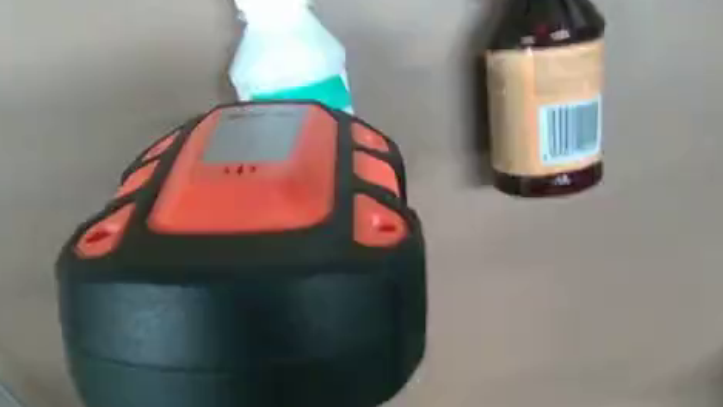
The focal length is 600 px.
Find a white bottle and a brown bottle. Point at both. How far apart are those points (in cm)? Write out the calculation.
White bottle: pixel (282, 40), depth: about 21.9 cm
Brown bottle: pixel (546, 71), depth: about 21.9 cm
Offset across the image: about 9.8 cm
Depth offset = 21.9 - 21.9 = 0.0 cm
Distance = sqrt(offset across the image^2 + depth offset^2) = sqrt(9.8^2 + 0.0^2) = 9.8 cm
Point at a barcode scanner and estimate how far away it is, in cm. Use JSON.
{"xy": [245, 270], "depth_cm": 7.7}
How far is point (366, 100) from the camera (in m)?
0.264
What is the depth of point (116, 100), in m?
0.263
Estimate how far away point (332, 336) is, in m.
0.078
